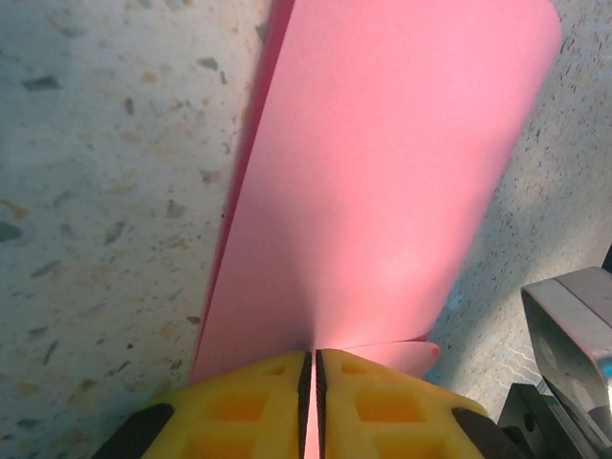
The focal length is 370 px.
Quick one: the spot at (404, 149) nearer the lens than the table seen at (96, 191)? No.
Depth estimate for the spot at (188, 295), please. No need to be exact. ~0.06 m.
How far off is the spot at (327, 43) from whoever took this picture? No need to be exact. ~0.06 m.
Tell me the distance from the viewpoint to the spot at (132, 77). No need to be exact. ~0.05 m.
what's the real distance the table seen at (96, 191) to the spot at (327, 43)
No need to be exact. ~0.04 m.
Between the spot at (132, 77) and the spot at (528, 88), what's the distance? No need to be exact. ~0.13 m.
